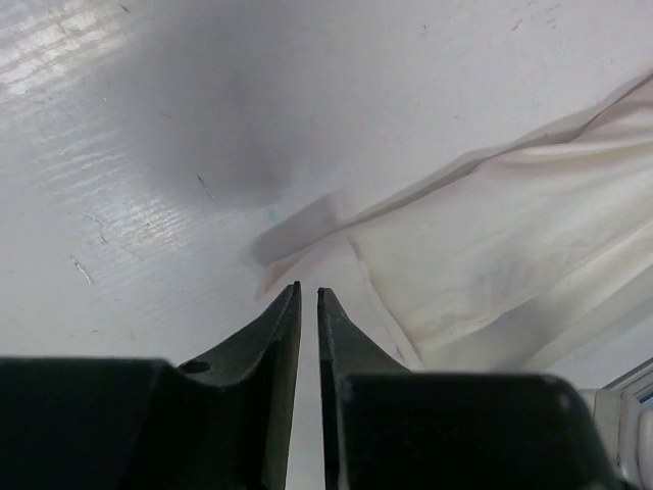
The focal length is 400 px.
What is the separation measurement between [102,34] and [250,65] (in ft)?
0.169

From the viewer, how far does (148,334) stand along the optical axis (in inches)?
7.80

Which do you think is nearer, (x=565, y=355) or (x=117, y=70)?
(x=117, y=70)

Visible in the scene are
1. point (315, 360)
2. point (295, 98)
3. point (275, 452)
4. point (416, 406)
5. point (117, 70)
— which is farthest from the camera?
point (315, 360)

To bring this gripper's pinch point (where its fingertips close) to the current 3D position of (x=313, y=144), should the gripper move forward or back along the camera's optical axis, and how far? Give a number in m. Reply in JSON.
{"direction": "forward", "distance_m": 0.031}

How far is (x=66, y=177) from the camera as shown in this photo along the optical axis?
15.3 cm

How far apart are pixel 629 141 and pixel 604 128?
2.1 centimetres

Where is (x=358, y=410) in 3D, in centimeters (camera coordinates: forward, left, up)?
(3.4, -0.3, -1.4)

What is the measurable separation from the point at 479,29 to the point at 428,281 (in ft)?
0.430

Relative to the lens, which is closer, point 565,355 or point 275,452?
point 275,452

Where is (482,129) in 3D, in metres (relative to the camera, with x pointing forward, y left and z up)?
(0.207, -0.082, 0.062)

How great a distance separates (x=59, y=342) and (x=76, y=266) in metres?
0.042

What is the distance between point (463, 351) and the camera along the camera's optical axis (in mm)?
285

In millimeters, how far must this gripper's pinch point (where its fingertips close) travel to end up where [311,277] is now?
61

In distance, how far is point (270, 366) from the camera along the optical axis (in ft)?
0.278

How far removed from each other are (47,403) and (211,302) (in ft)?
0.570

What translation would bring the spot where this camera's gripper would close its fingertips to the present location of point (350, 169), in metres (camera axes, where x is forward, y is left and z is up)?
(0.043, -0.018, 0.055)

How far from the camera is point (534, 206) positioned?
0.752 ft

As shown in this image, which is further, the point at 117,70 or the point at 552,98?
the point at 552,98

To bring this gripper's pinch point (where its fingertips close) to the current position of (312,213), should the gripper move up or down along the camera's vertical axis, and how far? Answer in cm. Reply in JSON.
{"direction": "up", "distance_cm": 3.4}

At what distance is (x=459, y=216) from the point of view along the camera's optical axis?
0.717ft

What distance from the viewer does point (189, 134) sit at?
0.526 feet

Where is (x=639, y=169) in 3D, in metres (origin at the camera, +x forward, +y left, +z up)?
(0.244, -0.195, 0.048)

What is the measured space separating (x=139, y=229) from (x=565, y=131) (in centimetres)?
23.3

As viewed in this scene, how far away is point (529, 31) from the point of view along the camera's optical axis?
0.621 feet

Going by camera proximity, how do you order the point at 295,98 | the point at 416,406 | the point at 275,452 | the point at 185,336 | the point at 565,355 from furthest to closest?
1. the point at 565,355
2. the point at 185,336
3. the point at 295,98
4. the point at 275,452
5. the point at 416,406

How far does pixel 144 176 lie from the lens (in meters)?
0.162
